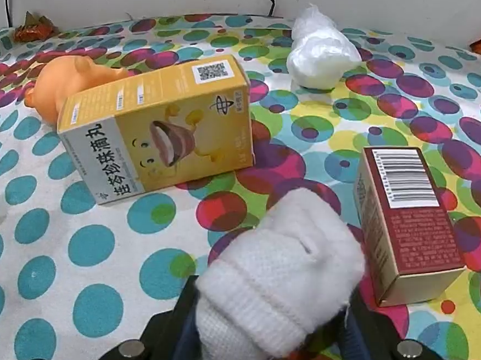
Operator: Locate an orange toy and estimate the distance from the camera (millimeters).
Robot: x=66, y=82, 163 mm
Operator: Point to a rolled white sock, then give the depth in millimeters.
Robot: x=282, y=276, 85 mm
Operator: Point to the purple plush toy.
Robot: I can't find the purple plush toy in this picture.
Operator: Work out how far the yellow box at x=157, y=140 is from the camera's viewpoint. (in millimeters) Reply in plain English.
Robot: It's about 140 mm away.
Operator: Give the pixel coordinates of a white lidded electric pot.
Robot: I'd need a view that shows the white lidded electric pot, and this one doesn't.
